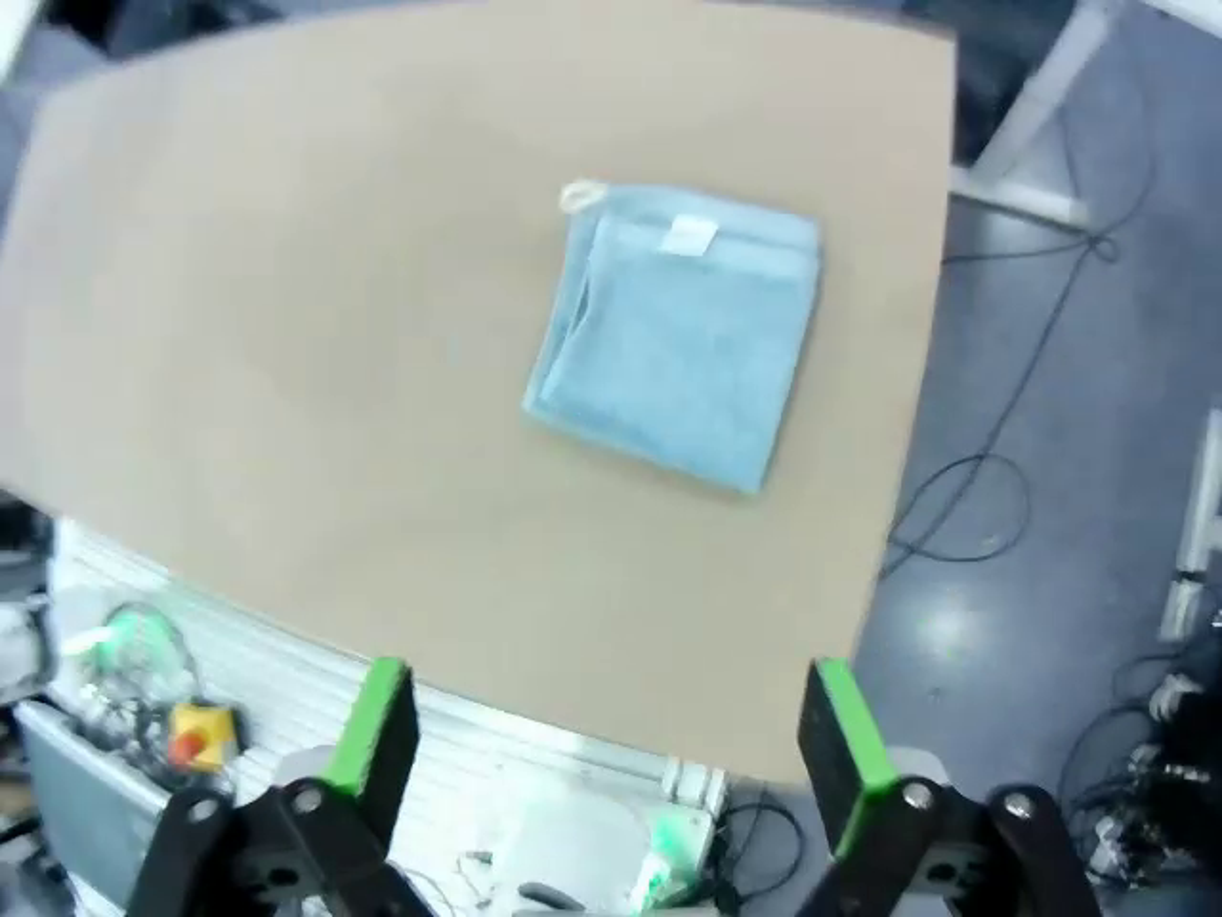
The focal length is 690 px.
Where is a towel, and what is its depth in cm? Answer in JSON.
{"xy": [678, 333], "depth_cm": 46.1}
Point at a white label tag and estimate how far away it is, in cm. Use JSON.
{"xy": [690, 232], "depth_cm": 46.1}
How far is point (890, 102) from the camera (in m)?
0.44
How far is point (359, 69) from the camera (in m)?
0.54
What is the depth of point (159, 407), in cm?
61.3
